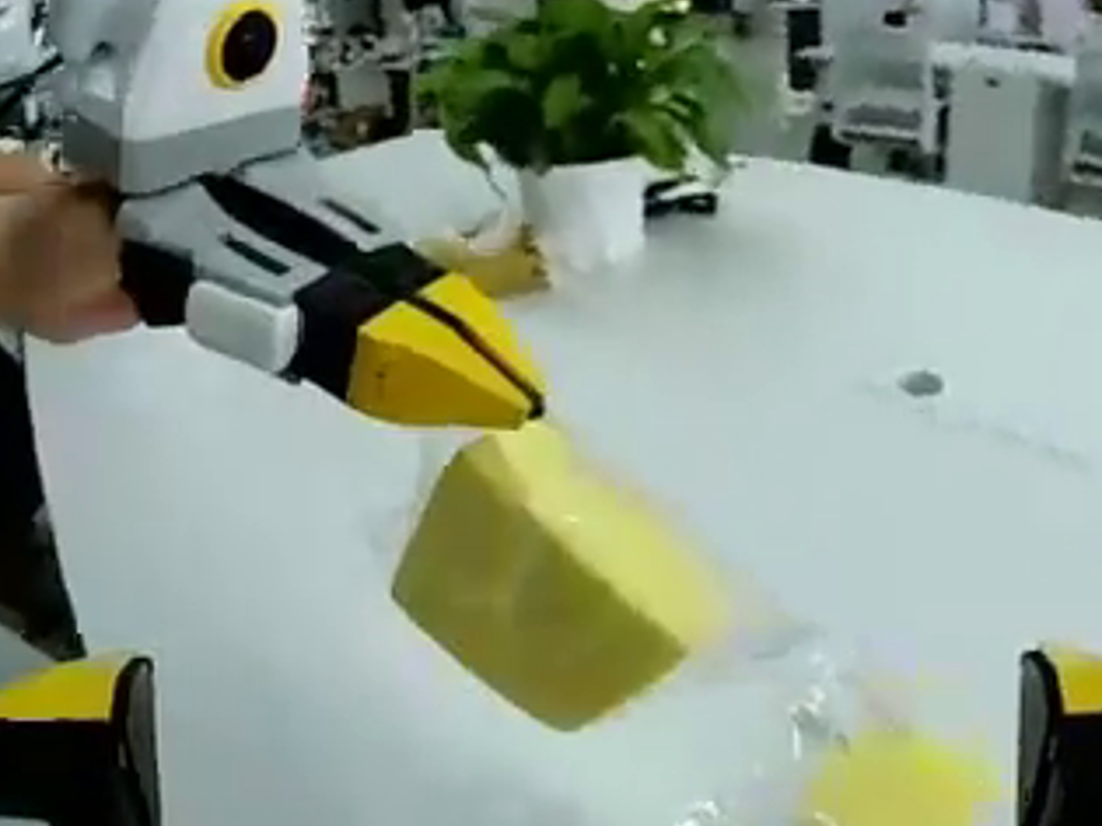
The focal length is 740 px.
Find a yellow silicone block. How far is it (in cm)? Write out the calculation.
Location: (551, 565)
Endpoints: (437, 480), (663, 680)
Span in the image = sqrt((663 - 437)^2 + (680 - 480)^2) = 302 px
Physical span: about 8.6 cm
Distance = focal length * physical span / span in the image = 740 * 8.6 / 302 = 21.1 cm
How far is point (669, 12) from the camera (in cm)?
77.4
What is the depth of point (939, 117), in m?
2.90
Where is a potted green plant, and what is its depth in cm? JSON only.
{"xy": [582, 110], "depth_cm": 75.4}
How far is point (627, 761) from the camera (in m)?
0.30
